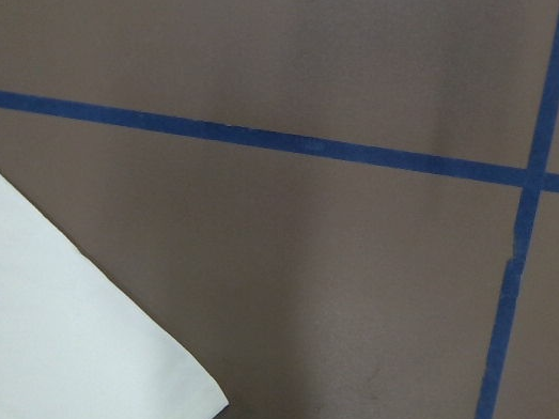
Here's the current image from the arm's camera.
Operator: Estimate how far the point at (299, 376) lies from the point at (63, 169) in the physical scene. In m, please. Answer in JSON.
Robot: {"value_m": 0.185}
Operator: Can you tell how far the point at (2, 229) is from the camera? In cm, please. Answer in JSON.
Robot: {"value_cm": 29.9}
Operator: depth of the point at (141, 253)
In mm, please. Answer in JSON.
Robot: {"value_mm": 292}
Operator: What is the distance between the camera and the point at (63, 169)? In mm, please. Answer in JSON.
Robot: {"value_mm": 292}
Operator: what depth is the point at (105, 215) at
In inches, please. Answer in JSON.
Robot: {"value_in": 11.5}
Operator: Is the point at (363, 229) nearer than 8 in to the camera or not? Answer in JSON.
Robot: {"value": false}
